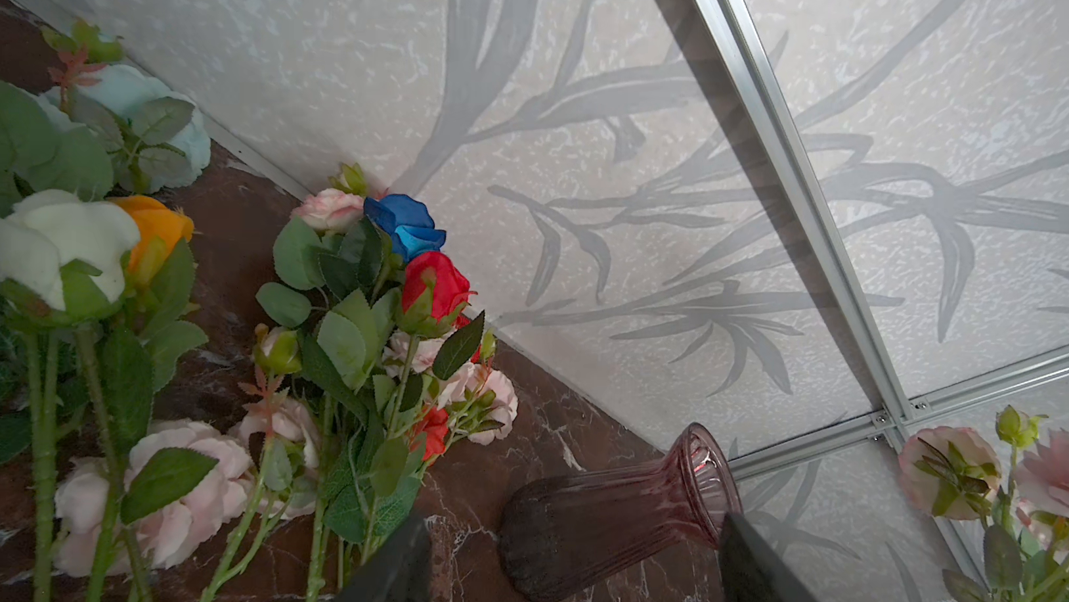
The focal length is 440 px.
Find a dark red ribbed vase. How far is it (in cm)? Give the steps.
Pixel: (586, 524)
Edge pixels: (501, 559), (731, 475)
Apparent size = √((731 - 501)² + (559 - 475)²) = 245 px
True size ≈ 22.6 cm
Distance from the camera = focal length × true size / apparent size = 440 × 22.6 / 245 = 40.6 cm
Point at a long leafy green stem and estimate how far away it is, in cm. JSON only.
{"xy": [87, 357], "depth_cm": 21.9}
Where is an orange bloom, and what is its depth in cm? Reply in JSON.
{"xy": [166, 225], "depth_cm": 27.5}
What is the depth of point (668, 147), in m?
0.45
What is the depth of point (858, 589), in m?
0.71
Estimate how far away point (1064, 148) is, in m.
0.46
